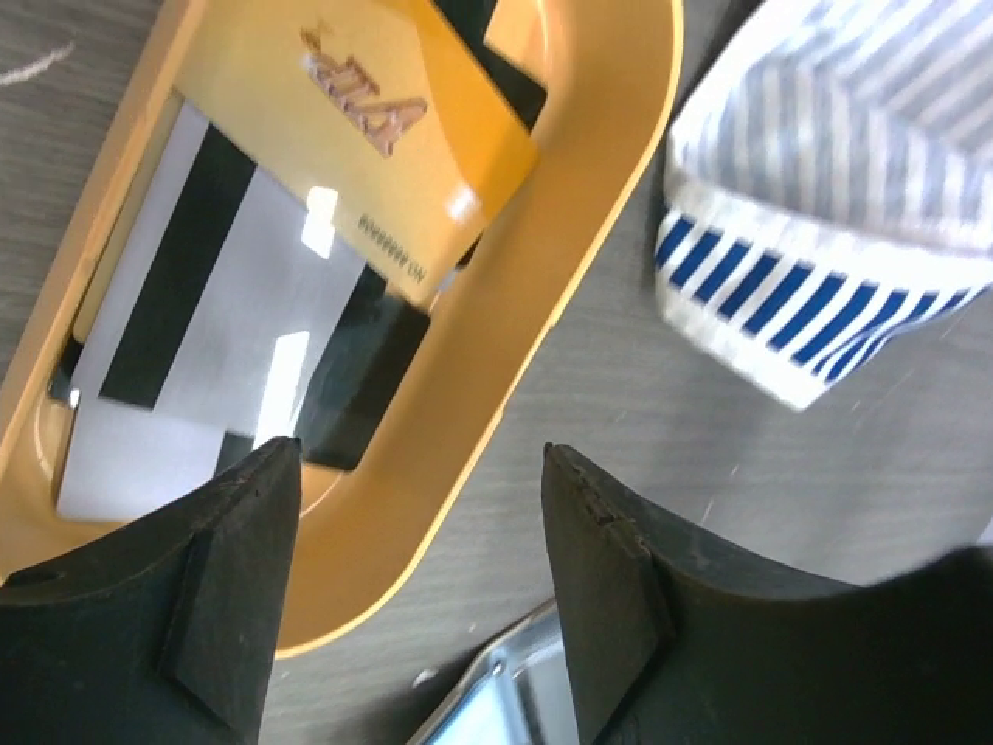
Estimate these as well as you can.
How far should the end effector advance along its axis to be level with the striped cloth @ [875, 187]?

8.7 cm.

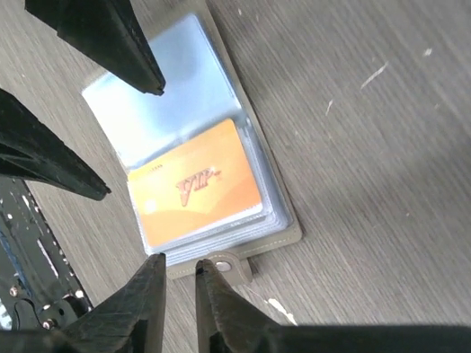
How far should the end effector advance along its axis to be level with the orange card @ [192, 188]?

9.0 cm.

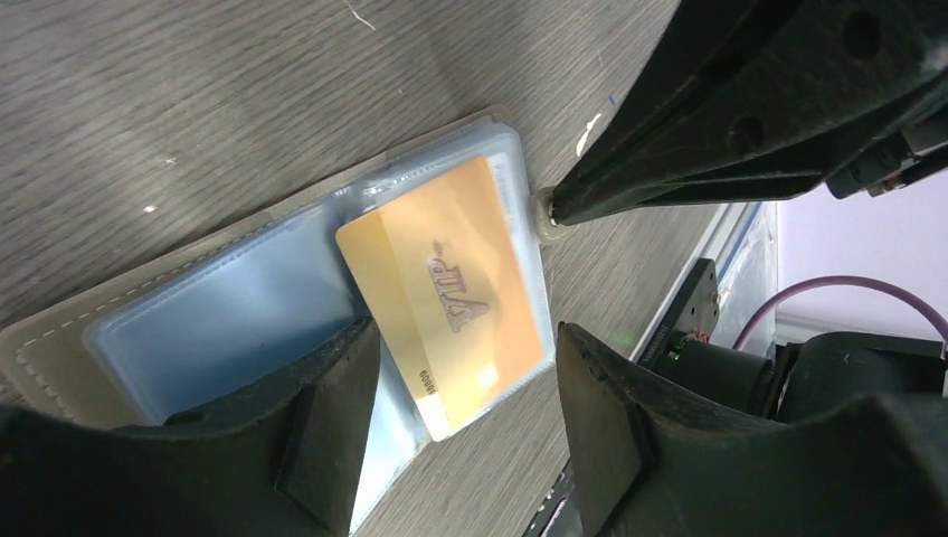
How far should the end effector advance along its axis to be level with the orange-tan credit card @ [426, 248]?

1.7 cm.

